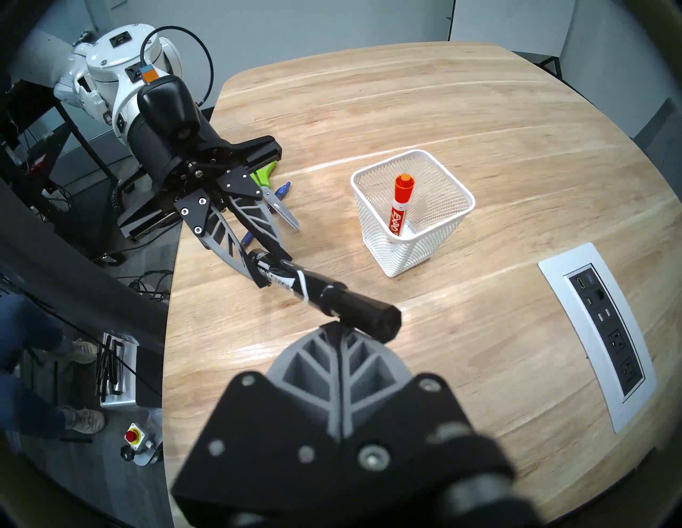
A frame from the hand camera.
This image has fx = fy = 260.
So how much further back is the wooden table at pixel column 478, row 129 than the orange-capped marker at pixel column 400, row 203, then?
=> Approximately 8.1 inches
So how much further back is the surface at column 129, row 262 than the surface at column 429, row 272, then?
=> Approximately 36.6 inches
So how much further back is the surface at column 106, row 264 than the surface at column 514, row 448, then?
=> Approximately 39.8 inches
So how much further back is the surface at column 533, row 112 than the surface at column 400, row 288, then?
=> Approximately 7.2 inches
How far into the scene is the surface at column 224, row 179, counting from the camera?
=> Approximately 7.9 inches
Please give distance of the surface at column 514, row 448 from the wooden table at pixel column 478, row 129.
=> Approximately 20.3 inches
